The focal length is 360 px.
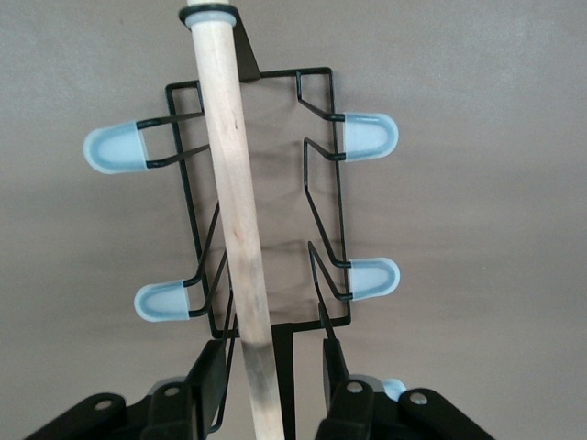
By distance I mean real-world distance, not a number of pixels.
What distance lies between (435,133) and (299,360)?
0.813 feet

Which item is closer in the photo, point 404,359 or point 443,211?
point 443,211

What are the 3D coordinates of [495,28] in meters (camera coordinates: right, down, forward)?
(0.158, -0.155, 0.279)

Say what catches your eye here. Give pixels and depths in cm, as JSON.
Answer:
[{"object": "rod", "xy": [233, 174], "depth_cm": 12.7}]

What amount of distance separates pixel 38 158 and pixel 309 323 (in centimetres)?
27.7

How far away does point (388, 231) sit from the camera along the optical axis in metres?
0.322

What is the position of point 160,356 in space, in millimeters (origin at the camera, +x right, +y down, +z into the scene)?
(-133, 130, 347)

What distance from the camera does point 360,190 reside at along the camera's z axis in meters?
0.310

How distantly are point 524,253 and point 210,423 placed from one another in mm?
321

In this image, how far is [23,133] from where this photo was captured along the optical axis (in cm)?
28.6

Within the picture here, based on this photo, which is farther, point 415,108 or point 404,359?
point 404,359

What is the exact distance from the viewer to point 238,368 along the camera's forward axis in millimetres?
354

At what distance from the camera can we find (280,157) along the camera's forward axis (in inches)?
11.80

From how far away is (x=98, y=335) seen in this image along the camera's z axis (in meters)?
0.339

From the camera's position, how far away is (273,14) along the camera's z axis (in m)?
0.270

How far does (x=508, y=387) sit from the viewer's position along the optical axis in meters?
0.374

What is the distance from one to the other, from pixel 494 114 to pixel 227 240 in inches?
10.64
